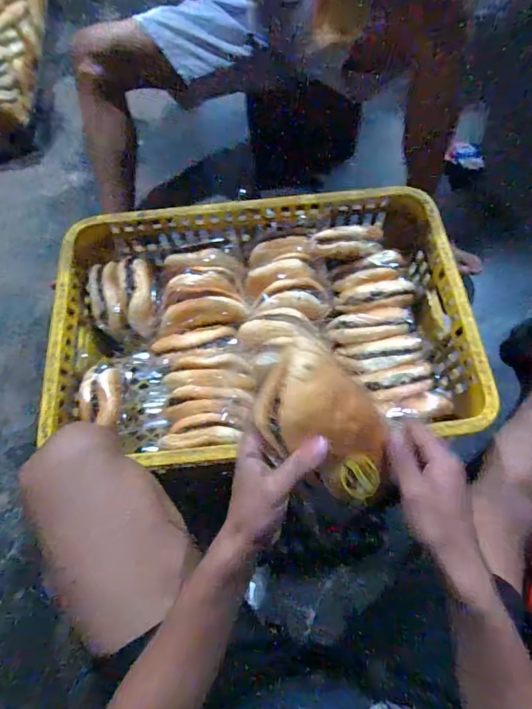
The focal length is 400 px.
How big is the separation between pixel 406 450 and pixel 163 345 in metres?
0.483

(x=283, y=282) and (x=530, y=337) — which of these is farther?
(x=530, y=337)

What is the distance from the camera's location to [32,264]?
1234mm

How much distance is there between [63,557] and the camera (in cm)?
39.6

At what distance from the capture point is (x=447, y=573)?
0.298 m

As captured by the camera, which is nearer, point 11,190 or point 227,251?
point 227,251

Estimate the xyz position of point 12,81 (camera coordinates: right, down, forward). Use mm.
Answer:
(-707, -762, 1126)

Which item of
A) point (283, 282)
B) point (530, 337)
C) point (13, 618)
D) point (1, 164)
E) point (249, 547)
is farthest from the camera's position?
point (1, 164)

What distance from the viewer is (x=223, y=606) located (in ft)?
0.969

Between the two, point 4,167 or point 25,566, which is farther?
point 4,167

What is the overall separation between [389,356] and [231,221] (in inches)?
14.68

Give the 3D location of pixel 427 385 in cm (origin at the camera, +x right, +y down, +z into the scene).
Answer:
(25.8, 4.9, 62.6)

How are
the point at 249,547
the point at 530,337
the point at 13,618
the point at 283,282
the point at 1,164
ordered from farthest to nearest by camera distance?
the point at 1,164 > the point at 530,337 > the point at 283,282 > the point at 13,618 > the point at 249,547

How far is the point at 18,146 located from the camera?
3.846 feet

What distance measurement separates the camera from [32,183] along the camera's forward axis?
1.180 metres

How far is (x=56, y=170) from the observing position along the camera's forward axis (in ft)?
3.907

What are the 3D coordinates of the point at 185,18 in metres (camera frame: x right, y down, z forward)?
(-0.176, -0.735, 0.878)

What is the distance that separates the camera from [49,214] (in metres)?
1.222

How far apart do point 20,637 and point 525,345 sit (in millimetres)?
977

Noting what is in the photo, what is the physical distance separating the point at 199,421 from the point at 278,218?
15.40 inches

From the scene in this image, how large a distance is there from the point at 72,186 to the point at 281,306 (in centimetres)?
90.8

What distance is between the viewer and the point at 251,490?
0.308 metres

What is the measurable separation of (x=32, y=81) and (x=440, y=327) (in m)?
1.361
